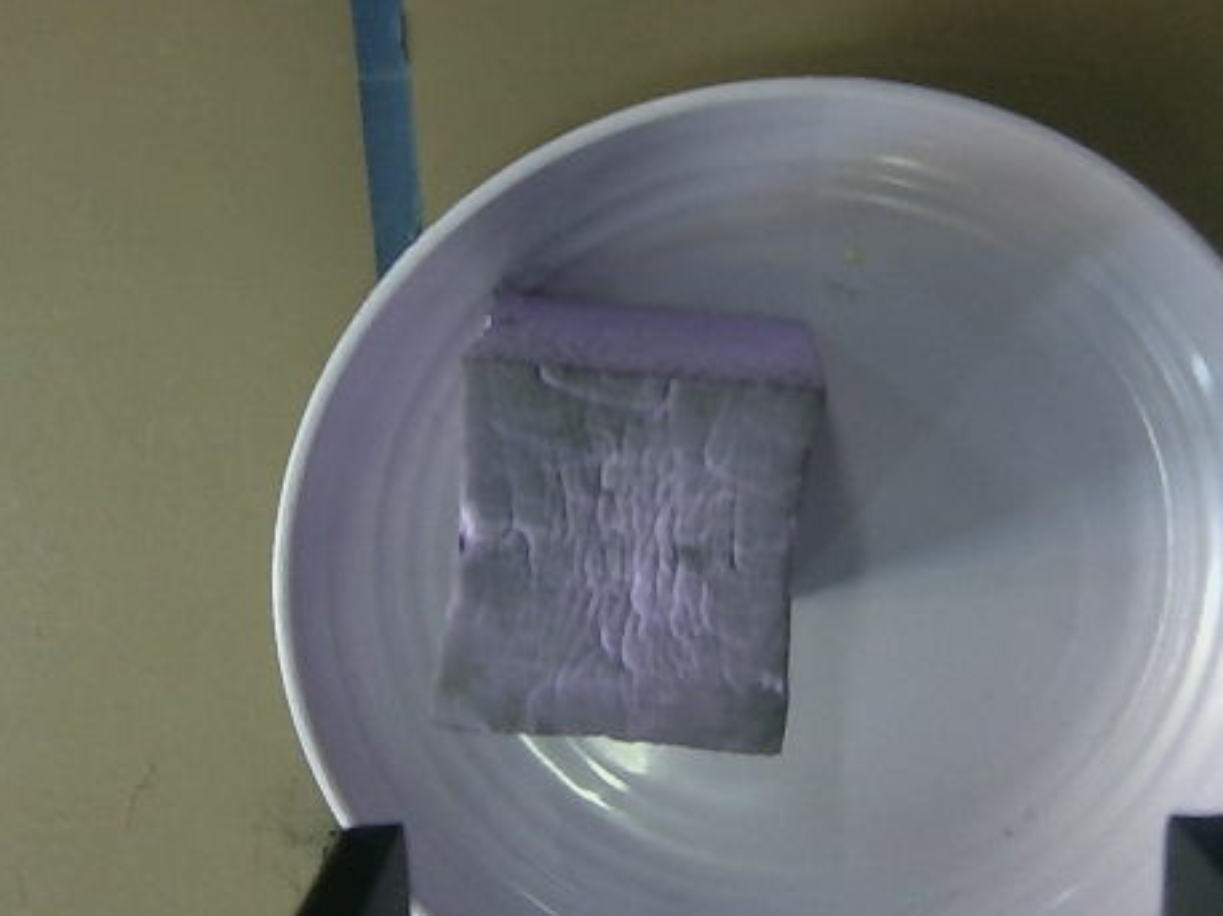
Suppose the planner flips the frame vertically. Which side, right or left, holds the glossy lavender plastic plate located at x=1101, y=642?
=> Right.
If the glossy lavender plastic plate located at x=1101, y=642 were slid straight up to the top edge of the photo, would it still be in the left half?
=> No.
